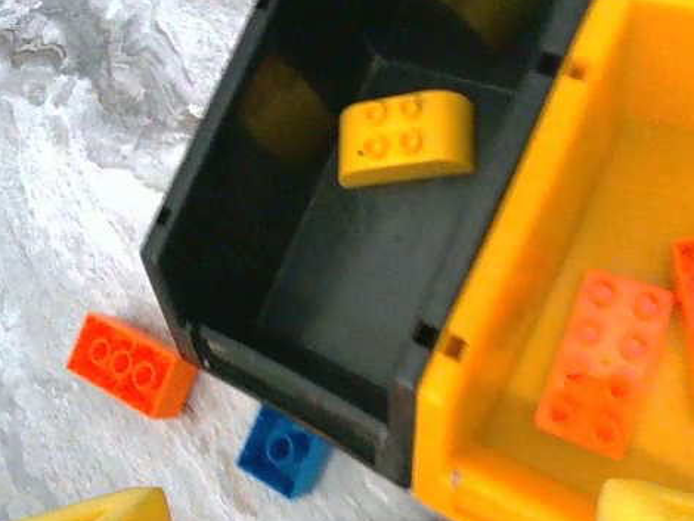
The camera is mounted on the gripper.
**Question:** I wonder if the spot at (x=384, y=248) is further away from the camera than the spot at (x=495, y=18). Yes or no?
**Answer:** yes

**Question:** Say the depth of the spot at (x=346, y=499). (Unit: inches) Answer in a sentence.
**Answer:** In camera coordinates, the spot at (x=346, y=499) has a depth of 9.7 inches.

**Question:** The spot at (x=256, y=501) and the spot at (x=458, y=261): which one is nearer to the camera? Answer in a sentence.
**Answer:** Between the spot at (x=256, y=501) and the spot at (x=458, y=261), the one more in the foreground is the spot at (x=458, y=261).

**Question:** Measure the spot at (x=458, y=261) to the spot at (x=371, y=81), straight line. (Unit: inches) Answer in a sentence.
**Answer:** From the spot at (x=458, y=261) to the spot at (x=371, y=81) it is 5.9 inches.

